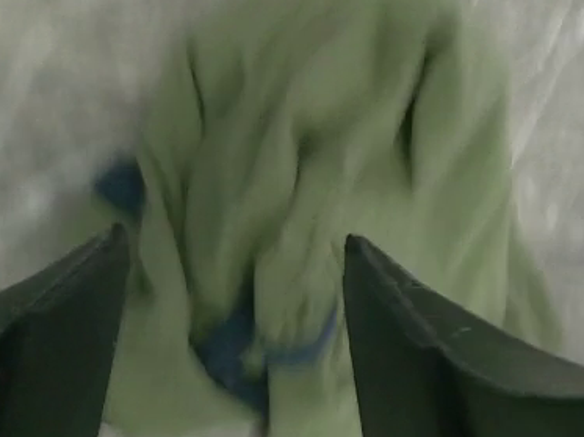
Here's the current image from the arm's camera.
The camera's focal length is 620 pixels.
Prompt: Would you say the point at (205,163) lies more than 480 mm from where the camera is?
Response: no

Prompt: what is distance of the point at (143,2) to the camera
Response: about 26.4 cm

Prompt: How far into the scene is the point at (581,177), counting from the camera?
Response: about 47.1 cm

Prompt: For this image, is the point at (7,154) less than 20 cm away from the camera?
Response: no

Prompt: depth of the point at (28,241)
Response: about 26.6 cm

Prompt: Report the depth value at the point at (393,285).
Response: about 11.0 cm

